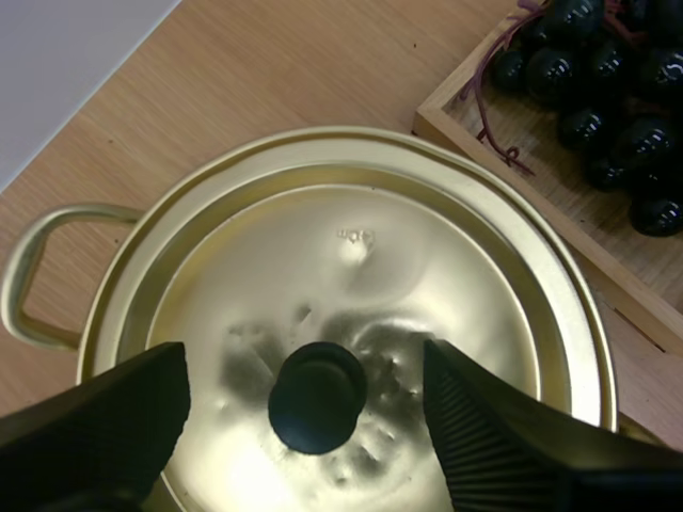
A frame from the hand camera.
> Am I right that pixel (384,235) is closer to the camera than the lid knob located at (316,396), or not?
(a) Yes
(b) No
b
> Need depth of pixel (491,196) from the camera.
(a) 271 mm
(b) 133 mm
b
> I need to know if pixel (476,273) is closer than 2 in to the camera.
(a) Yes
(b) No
b
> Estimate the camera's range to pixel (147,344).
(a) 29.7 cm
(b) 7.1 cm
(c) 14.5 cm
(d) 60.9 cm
c
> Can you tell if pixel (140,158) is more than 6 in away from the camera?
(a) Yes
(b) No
a
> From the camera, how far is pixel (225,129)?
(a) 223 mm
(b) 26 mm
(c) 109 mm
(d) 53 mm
a
